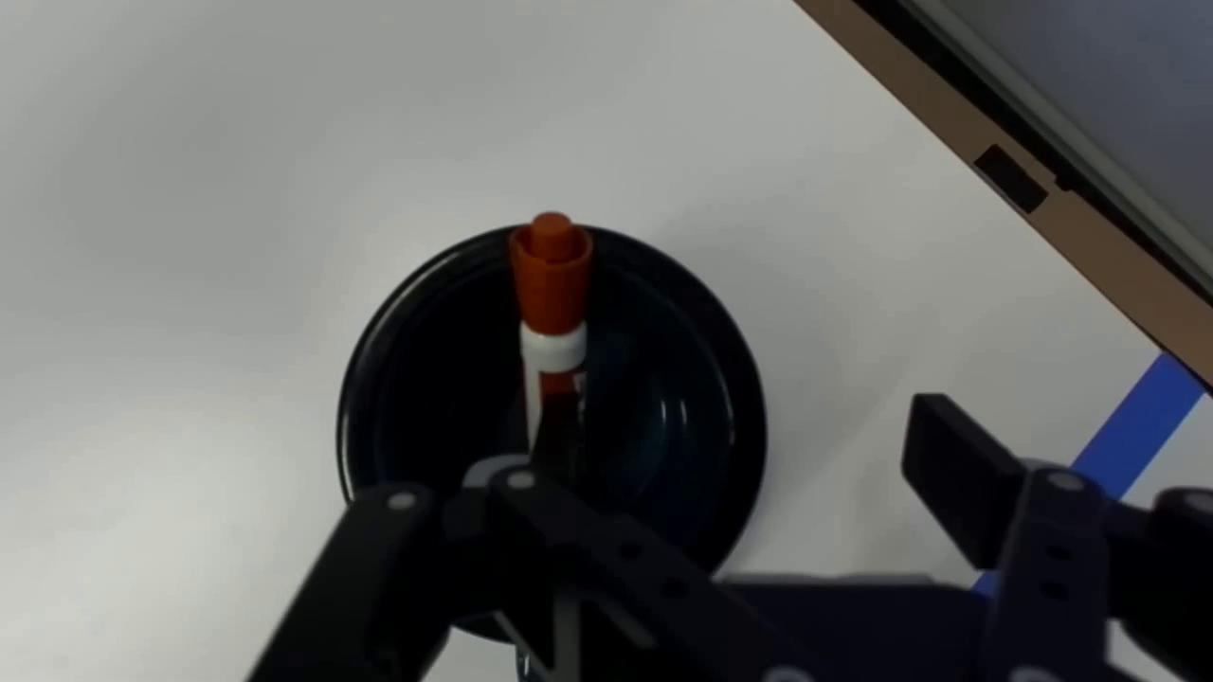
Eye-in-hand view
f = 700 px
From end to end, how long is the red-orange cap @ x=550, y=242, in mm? About 29 mm, I think.
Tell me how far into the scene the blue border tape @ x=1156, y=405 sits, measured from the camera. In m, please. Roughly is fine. The blue border tape @ x=1156, y=405 sits about 0.28 m away.
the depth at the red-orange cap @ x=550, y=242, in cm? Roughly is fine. Depth: 15 cm.
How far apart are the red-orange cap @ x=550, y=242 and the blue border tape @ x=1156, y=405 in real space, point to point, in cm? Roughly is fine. Just about 26 cm.
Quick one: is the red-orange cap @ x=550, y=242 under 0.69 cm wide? no
